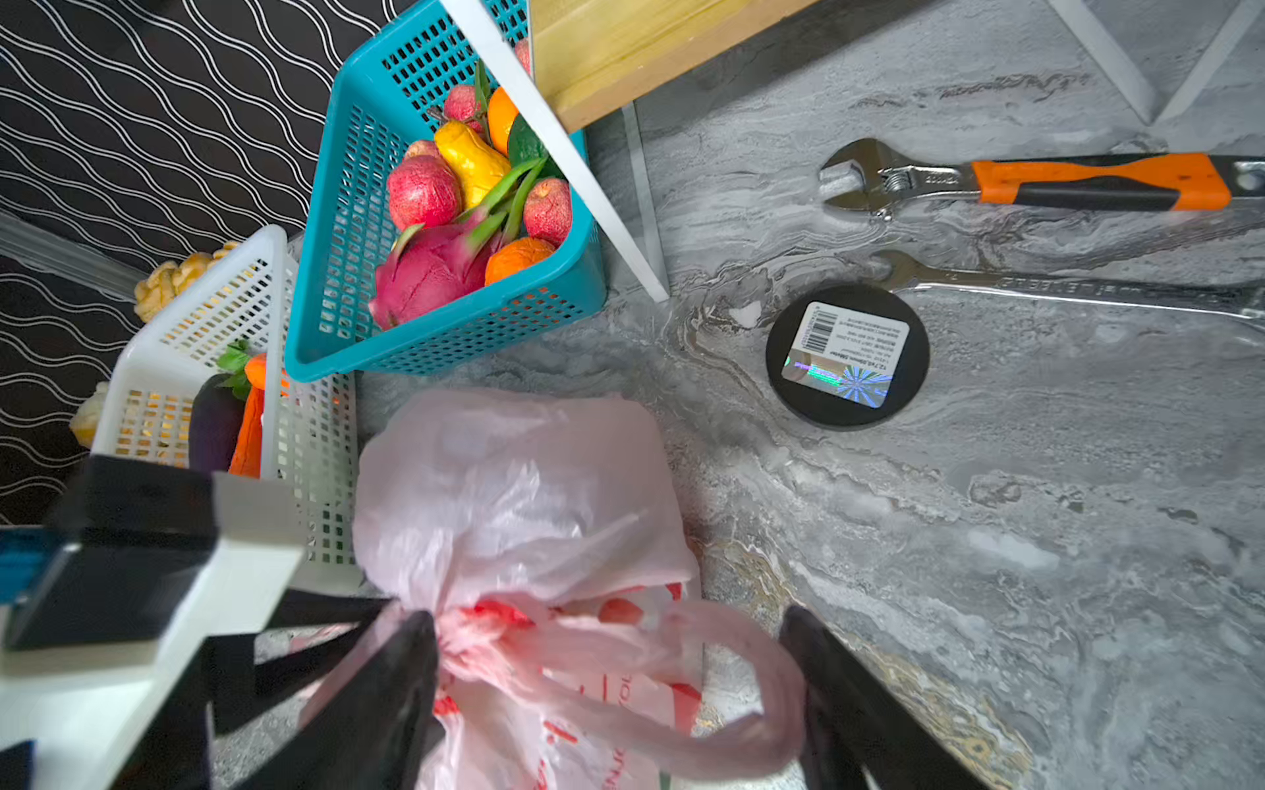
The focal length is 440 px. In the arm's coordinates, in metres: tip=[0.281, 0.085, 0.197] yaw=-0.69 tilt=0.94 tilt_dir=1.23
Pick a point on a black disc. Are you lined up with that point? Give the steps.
Black disc: at (837, 376)
Going straight down, the gripper lands at: (743, 599)
Offset right in the picture ≈ 0.067 m
Offset up in the picture ≈ 0.107 m
Picture right, in the arm's axes = (cos(yaw), sin(yaw)) = (cos(-0.69), sin(-0.69)) = (0.771, -0.637)
Picture up, in the arm's axes = (-sin(yaw), cos(yaw)) = (0.637, 0.771)
Move = offset right * picture right + offset up * picture up = 0.067 * (0.771, -0.637) + 0.107 * (0.637, 0.771) = (0.120, 0.040) m
New position = tip + move = (0.281, 0.085) + (0.120, 0.040) = (0.401, 0.125) m
Distance to move = sqrt(0.120^2 + 0.040^2) = 0.126 m
Lined up (within 0.02 m)? 0.126 >= 0.02, so no
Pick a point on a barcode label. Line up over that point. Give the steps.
Barcode label: at (823, 319)
Going straight down, the gripper lands at: (743, 599)
Offset right in the picture ≈ 0.068 m
Offset up in the picture ≈ 0.141 m
Picture right, in the arm's axes = (cos(yaw), sin(yaw)) = (cos(-0.69), sin(-0.69)) = (0.771, -0.637)
Picture up, in the arm's axes = (-sin(yaw), cos(yaw)) = (0.637, 0.771)
Move = offset right * picture right + offset up * picture up = 0.068 * (0.771, -0.637) + 0.141 * (0.637, 0.771) = (0.142, 0.065) m
New position = tip + move = (0.281, 0.085) + (0.142, 0.065) = (0.423, 0.150) m
Distance to move = sqrt(0.142^2 + 0.065^2) = 0.156 m
Lined up already (within 0.02 m)? 0.156 >= 0.02, so no
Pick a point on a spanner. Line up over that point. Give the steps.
Spanner: at (1025, 286)
Going straight down, the gripper lands at: (743, 599)
Offset right in the picture ≈ 0.168 m
Offset up in the picture ≈ 0.145 m
Picture right, in the arm's axes = (cos(yaw), sin(yaw)) = (cos(-0.69), sin(-0.69)) = (0.771, -0.637)
Picture up, in the arm's axes = (-sin(yaw), cos(yaw)) = (0.637, 0.771)
Move = offset right * picture right + offset up * picture up = 0.168 * (0.771, -0.637) + 0.145 * (0.637, 0.771) = (0.222, 0.005) m
New position = tip + move = (0.281, 0.085) + (0.222, 0.005) = (0.503, 0.090) m
Distance to move = sqrt(0.222^2 + 0.005^2) = 0.222 m
Lined up already (within 0.02 m)? 0.222 >= 0.02, so no
